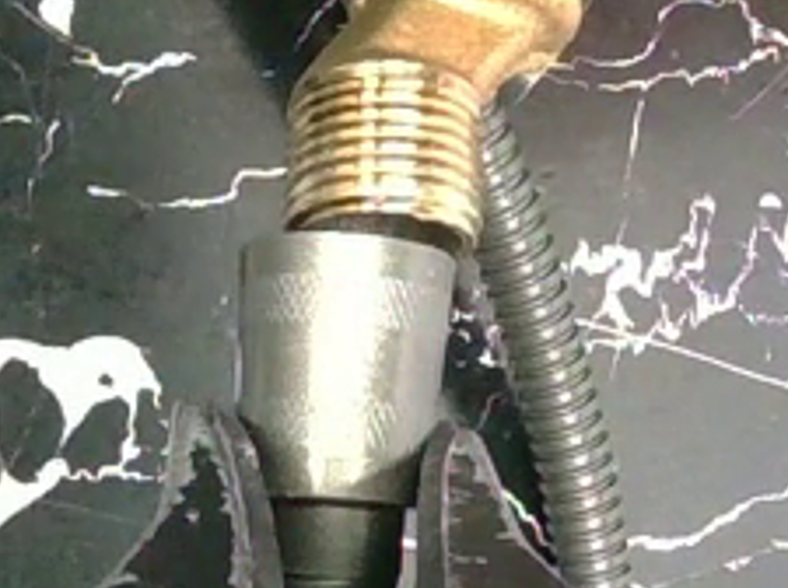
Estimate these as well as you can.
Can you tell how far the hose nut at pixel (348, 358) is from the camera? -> 12.8 cm.
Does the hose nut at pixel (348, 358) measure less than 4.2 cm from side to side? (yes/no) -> Yes.
